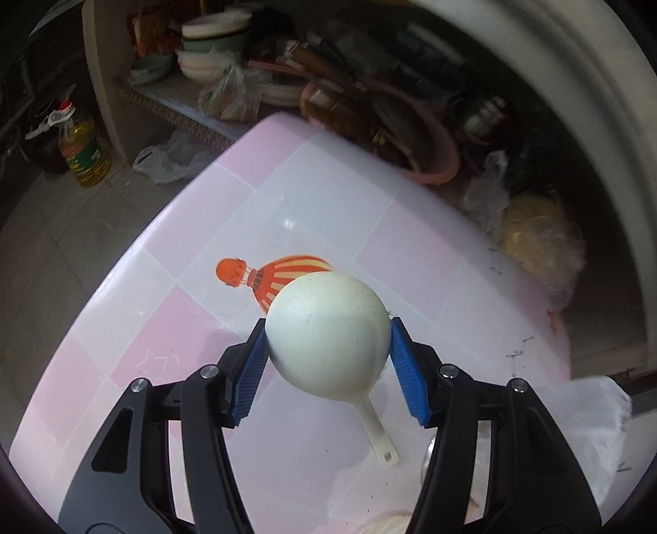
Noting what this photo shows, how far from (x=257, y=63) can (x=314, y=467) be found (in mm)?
497

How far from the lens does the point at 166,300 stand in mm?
153

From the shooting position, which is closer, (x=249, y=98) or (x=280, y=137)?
(x=280, y=137)

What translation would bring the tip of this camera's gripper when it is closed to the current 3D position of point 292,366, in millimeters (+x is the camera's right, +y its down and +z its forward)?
(-15, 8, -35)

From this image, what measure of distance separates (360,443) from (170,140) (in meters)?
0.977

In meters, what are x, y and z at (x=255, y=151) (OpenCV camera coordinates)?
(-0.069, -0.101, 0.211)

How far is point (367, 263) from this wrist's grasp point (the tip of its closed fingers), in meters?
0.093

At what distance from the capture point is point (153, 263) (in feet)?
0.521

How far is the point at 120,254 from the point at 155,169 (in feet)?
0.968

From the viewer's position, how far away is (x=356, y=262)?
0.209m

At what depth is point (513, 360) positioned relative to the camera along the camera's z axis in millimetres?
233

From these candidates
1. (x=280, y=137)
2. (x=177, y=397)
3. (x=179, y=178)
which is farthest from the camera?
(x=179, y=178)

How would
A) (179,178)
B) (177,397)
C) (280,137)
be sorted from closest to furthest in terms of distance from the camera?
(177,397)
(280,137)
(179,178)

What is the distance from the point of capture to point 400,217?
236 millimetres

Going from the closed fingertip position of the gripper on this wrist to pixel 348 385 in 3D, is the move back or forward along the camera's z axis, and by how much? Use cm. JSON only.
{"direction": "back", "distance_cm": 3.3}

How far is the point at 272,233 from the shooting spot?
195 mm

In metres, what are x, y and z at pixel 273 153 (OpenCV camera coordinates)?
(-0.053, -0.100, 0.216)

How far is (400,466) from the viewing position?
155 mm

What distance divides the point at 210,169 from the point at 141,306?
0.130m

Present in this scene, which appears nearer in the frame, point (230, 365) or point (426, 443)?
point (230, 365)

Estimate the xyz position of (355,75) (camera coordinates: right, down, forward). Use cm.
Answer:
(4.7, -34.4, 37.5)

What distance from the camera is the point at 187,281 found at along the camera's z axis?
16.4 centimetres

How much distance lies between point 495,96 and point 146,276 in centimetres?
68.9

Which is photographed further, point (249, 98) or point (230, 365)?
point (249, 98)

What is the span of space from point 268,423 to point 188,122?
503 mm

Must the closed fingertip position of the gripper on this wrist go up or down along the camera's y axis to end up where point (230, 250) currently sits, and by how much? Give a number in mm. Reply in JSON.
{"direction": "up", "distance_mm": 43}

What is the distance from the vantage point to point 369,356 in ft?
0.320
